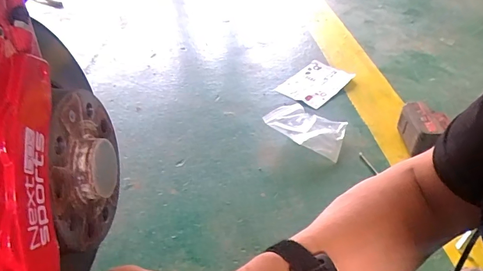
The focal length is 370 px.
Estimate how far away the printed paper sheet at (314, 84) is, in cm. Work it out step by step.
Edge pixels: (274, 90), (355, 75)
Physical size ~ 22.4 cm
Size in pixels = sqrt((355 - 274)**2 + (90 - 75)**2) = 82 px
Distance = focal length * physical size / size in pixels = 370 * 22.4 / 82 = 101.1 cm
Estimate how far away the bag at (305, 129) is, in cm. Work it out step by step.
Edge pixels: (263, 116), (338, 155)
Physical size ~ 19.3 cm
Size in pixels = sqrt((338 - 263)**2 + (155 - 116)**2) = 85 px
Distance = focal length * physical size / size in pixels = 370 * 19.3 / 85 = 84.0 cm
